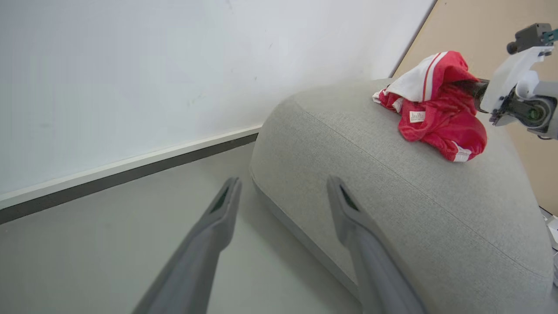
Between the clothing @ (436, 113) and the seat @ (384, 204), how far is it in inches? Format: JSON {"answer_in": 7.6}
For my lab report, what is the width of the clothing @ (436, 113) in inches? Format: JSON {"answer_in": 5.2}
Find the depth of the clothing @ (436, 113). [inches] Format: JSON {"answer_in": 14.3}
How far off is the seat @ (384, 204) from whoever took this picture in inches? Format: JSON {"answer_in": 13.0}
